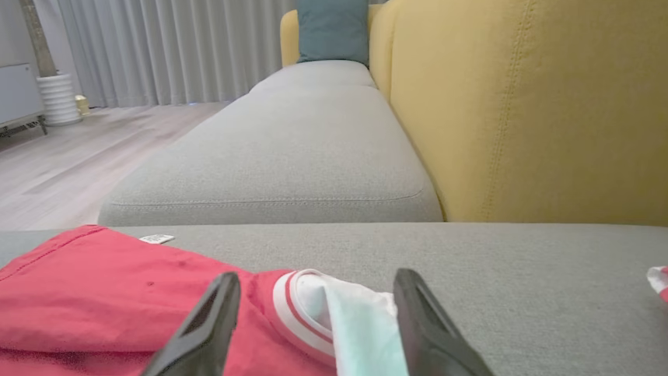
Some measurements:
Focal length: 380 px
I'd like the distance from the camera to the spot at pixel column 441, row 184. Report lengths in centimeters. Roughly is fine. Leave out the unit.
64

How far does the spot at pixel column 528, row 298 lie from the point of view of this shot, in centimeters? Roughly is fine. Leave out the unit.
26

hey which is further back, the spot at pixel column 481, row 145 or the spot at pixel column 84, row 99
spot at pixel column 84, row 99

